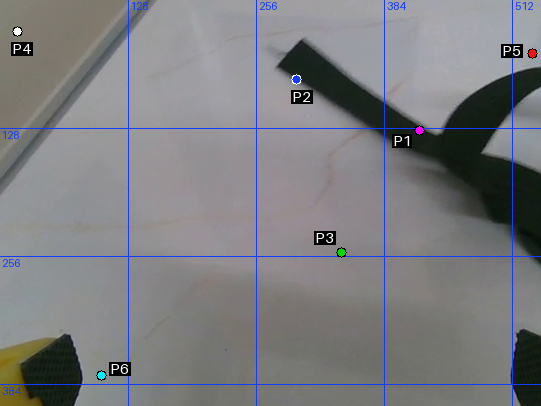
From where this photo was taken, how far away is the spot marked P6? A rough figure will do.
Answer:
~18 centimeters
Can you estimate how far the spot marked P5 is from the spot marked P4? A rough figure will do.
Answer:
~35 centimeters
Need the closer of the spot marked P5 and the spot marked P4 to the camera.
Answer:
the spot marked P5
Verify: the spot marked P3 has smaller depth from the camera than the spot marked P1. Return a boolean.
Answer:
true
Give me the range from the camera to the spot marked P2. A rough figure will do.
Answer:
~27 centimeters
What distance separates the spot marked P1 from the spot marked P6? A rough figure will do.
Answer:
~19 centimeters
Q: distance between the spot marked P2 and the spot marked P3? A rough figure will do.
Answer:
~12 centimeters
